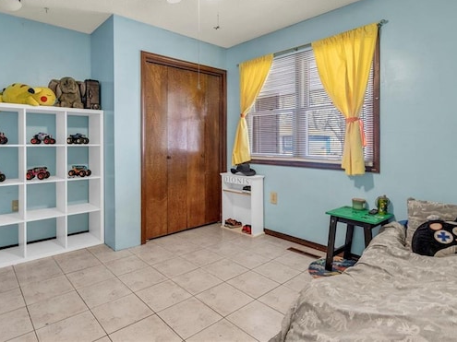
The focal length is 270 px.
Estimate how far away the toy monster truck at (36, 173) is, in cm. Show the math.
Edge pixels: (25, 173), (50, 173)
Actual size ≈ 26.8 cm
Apparent size = 50 − 25 = 25 px
Distance from the camera = focal length × actual size / apparent size = 270 × 26.8 / 25 = 289.4 cm
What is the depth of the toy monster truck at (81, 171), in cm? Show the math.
Edge pixels: (68, 172), (91, 172)
Actual size ≈ 28.2 cm
Apparent size = 91 − 68 = 23 px
Distance from the camera = focal length × actual size / apparent size = 270 × 28.2 / 23 = 331.0 cm
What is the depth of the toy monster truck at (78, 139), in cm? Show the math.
Edge pixels: (66, 138), (88, 138)
Actual size ≈ 26.5 cm
Apparent size = 88 − 66 = 22 px
Distance from the camera = focal length × actual size / apparent size = 270 × 26.5 / 22 = 325.2 cm
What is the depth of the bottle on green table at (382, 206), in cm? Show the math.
Edge pixels: (384, 194), (381, 214)
Actual size ≈ 18.8 cm
Apparent size = √((384 − 381)² + (214 − 194)²) = 20 px
Distance from the camera = focal length × actual size / apparent size = 270 × 18.8 / 20 = 253.8 cm
